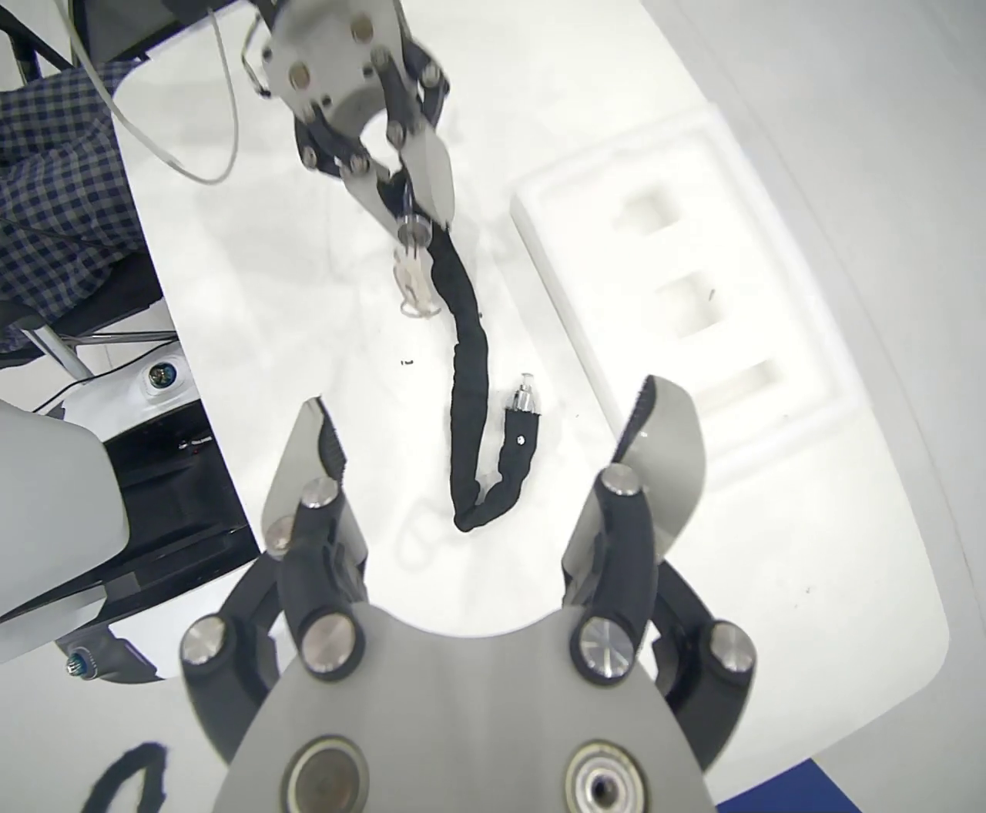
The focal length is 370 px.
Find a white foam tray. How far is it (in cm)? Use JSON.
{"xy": [774, 254], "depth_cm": 31.8}
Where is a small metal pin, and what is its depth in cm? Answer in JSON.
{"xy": [526, 401], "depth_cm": 35.0}
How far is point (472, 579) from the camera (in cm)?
34.6
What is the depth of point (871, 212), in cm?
93.3
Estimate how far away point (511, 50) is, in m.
0.366
